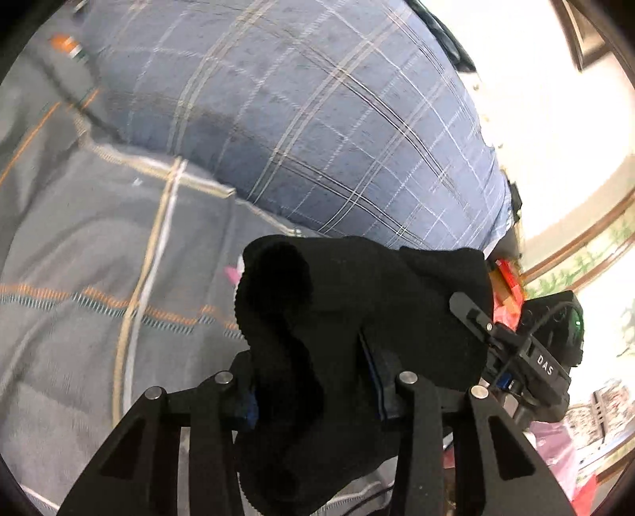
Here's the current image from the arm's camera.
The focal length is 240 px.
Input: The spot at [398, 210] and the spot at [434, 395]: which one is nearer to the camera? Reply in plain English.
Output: The nearer to the camera, of the spot at [398, 210] and the spot at [434, 395], is the spot at [434, 395].
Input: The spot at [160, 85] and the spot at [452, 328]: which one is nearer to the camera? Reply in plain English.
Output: The nearer to the camera, of the spot at [160, 85] and the spot at [452, 328], is the spot at [452, 328].
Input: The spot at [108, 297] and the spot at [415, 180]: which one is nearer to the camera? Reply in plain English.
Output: The nearer to the camera, of the spot at [108, 297] and the spot at [415, 180], is the spot at [108, 297].
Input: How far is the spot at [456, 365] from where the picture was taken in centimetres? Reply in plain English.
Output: In camera coordinates, the spot at [456, 365] has a depth of 14.4 cm.
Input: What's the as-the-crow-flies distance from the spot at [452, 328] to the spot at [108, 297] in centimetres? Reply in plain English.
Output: The direct distance between the spot at [452, 328] and the spot at [108, 297] works out to 27.1 cm.
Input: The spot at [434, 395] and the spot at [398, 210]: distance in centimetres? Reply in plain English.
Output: The Euclidean distance from the spot at [434, 395] to the spot at [398, 210] measures 45.0 cm.
